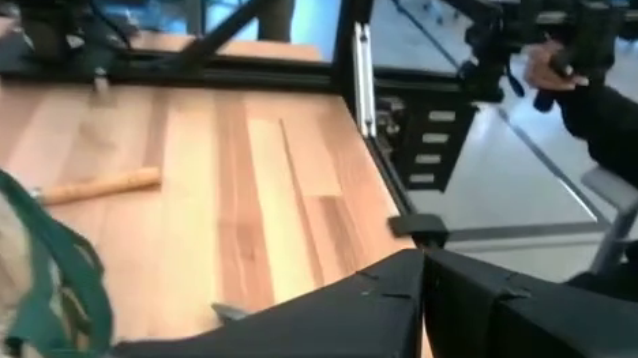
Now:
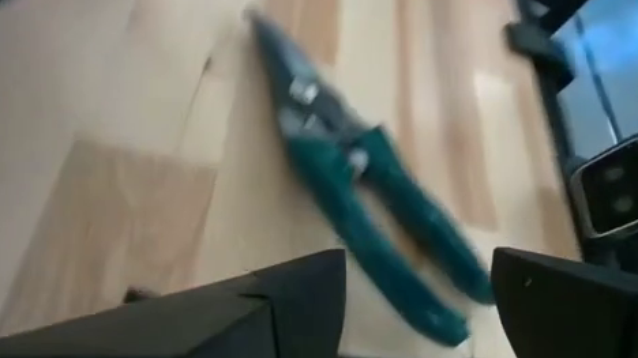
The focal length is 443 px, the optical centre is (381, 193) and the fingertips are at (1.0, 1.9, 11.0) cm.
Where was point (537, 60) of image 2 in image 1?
[416, 235]
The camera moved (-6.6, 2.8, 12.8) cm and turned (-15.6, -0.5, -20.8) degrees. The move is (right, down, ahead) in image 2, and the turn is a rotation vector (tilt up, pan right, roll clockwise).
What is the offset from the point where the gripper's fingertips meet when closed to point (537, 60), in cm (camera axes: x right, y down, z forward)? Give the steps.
Same point in image 1: (416, 235)
Lens distortion: small
Without the rotation = (416, 235) rotated by (15.6, 0.5, 20.8) degrees = (425, 127)
Parallax in x = 425 - 537 = -112 px
Pixels from centre = 425 - 381 = 44 px
Depth = (focal length × move right - pixels from centre × move ahead) / parallax = (443 × (-6.6) - 44 × 12.8) / (-112) = (-2923.8 - 563.2) / (-112) = -3487 / (-112) = 31.1 cm
Right of the camera = (x - centre x) × depth / focal length = (537 - 381) × 31.1 / 443 = 11.0 cm
Down from the camera = (y - centre y) × depth / focal length = (60 - 193) × 31.1 / 443 = -9.3 cm
Offset = (right, down, depth) - fingertips = (11.0, -9.3, 31.1) - (1.0, 1.9, 11.0) = (10.0, -11.2, 20.1) cm
Between the fingers? no
